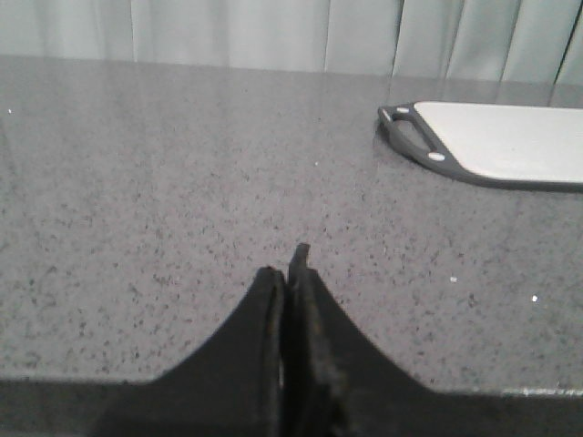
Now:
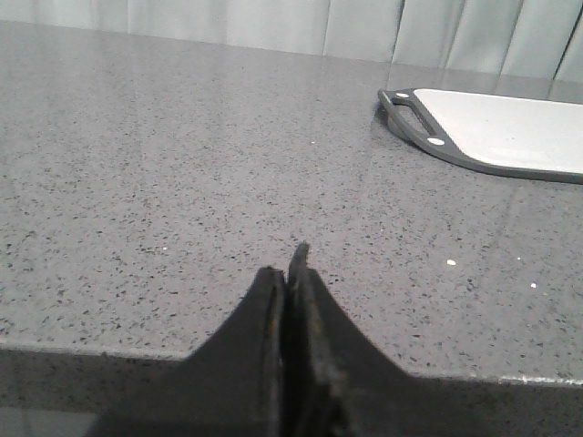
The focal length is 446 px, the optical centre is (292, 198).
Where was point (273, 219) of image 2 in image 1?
[280, 244]
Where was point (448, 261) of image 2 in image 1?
[450, 278]
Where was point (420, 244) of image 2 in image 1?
[422, 261]
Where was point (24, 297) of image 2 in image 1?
[48, 331]
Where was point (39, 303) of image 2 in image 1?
[63, 336]
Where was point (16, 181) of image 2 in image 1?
[36, 218]
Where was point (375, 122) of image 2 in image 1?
[377, 139]
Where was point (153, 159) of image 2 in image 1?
[163, 189]
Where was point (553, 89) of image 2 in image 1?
[554, 94]
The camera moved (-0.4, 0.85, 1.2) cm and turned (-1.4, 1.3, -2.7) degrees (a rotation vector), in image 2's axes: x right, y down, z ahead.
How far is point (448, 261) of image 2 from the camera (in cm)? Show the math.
In image 1: (450, 278)
Lens distortion: small
Corrected for the turn = (450, 278) rotated by (1.4, -1.3, 2.7) degrees = (434, 273)
Disparity in x = 434 − 448 = -14 px
Pixels from centre = 434 − 292 = 142 px
Depth = (focal length × move right − pixels from centre × move ahead) ÷ disparity = (446 × (-0.4) − 142 × 1.2) ÷ (-14) = (-178.4 − 170.4) ÷ (-14) = -348.8 ÷ (-14) = 24.9 cm
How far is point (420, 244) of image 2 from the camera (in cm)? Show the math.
In image 1: (422, 261)
Lens distortion: small
Corrected for the turn = (422, 261) rotated by (1.4, -1.3, 2.7) degrees = (408, 255)
Disparity in x = 408 − 420 = -12 px
Pixels from centre = 408 − 292 = 116 px
Depth = (focal length × move right − pixels from centre × move ahead) ÷ disparity = (446 × (-0.4) − 116 × 1.2) ÷ (-12) = (-178.4 − 139.2) ÷ (-12) = -317.6 ÷ (-12) = 26.5 cm
